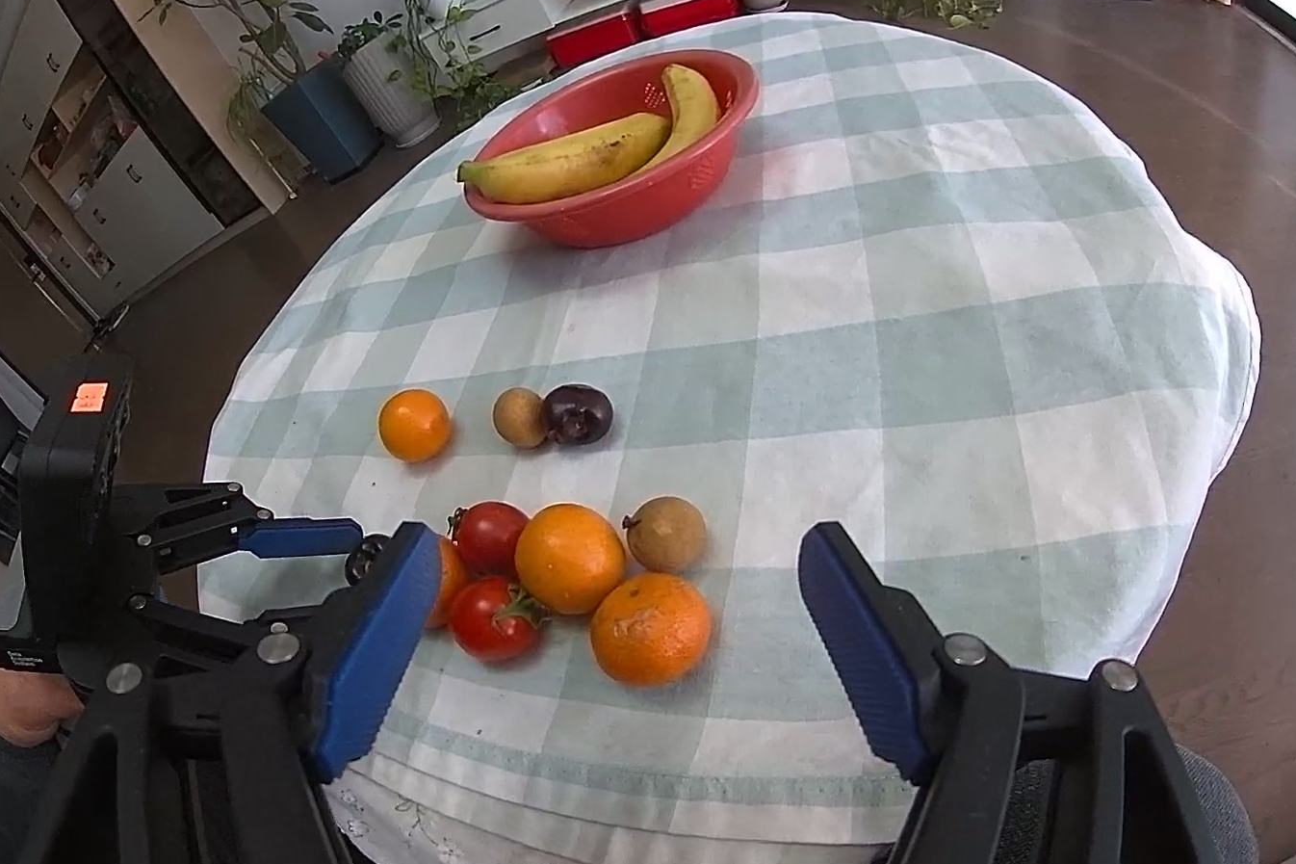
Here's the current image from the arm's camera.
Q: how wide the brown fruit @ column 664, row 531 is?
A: roughly 2.7 cm
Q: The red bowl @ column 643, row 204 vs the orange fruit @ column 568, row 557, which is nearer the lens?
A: The orange fruit, I think.
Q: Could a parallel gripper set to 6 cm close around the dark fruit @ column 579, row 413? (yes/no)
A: Yes
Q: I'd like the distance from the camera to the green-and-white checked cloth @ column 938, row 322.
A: It's 22.0 cm away.
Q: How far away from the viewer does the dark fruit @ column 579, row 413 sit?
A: Roughly 24.5 cm from the viewpoint.
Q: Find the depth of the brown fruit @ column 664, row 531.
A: That's 18.9 cm.
